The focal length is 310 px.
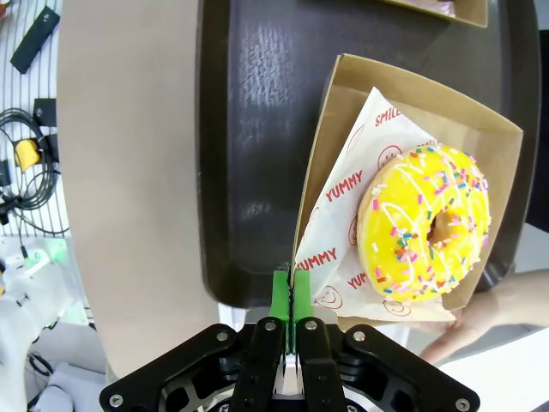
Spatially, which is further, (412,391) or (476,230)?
(476,230)

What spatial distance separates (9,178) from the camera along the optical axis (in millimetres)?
531

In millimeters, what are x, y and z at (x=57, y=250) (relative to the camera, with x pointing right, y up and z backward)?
(-493, -86, -585)

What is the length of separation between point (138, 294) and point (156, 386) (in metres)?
0.459

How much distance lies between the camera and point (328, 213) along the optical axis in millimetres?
158

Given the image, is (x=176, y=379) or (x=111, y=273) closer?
(x=176, y=379)

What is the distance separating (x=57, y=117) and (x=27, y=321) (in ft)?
1.275

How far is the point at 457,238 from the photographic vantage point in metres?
0.153

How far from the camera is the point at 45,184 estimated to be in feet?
1.772

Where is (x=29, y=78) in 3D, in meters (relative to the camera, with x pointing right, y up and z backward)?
(-0.531, 0.288, -0.483)

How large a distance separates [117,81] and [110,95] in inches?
0.88

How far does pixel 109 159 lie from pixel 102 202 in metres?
0.068

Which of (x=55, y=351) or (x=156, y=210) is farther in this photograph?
(x=55, y=351)

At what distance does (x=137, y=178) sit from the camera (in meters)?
0.427

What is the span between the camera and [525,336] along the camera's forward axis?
2.079 feet

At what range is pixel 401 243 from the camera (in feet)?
0.471

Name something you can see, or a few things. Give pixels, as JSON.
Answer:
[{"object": "yellow sprinkled donut", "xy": [429, 224]}, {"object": "brown paper tray", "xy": [326, 147]}, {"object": "person", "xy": [480, 318]}, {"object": "dark serving tray", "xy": [257, 128]}]

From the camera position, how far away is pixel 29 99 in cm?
49.6
